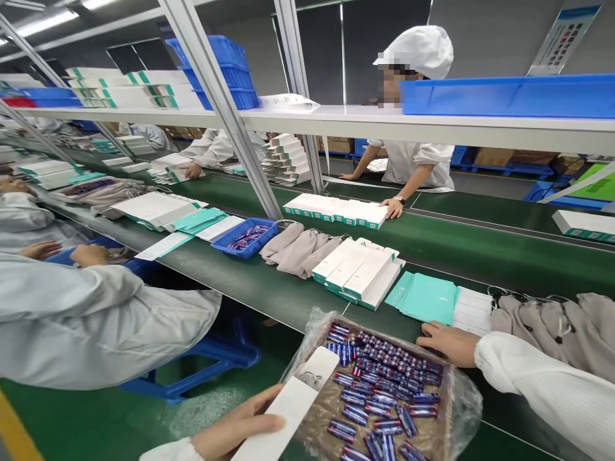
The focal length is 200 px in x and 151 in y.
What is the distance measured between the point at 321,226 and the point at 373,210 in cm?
24.5

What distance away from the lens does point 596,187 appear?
37.22 inches

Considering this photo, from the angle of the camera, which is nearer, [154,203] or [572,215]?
[572,215]

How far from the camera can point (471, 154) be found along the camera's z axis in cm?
256.4

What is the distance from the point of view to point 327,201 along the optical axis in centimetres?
91.8

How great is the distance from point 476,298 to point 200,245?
37.14 inches

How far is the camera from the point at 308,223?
3.028 ft

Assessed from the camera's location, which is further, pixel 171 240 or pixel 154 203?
pixel 154 203

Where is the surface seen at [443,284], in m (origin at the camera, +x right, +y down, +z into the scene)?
(0.363, 0.193, 0.471)

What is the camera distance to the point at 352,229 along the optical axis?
0.806m

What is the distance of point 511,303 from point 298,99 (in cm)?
94.7

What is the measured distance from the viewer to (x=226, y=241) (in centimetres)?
79.3

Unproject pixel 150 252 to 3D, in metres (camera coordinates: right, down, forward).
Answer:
(-0.544, 0.101, 0.861)

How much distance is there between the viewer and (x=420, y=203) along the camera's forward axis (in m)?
0.926

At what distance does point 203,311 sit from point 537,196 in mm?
2268

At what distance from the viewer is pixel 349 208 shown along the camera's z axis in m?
0.836

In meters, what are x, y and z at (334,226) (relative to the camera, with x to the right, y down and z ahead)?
(0.122, -0.024, 0.841)

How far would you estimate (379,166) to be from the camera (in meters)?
1.511

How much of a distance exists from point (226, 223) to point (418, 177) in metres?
0.848

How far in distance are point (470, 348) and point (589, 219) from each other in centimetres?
89.3
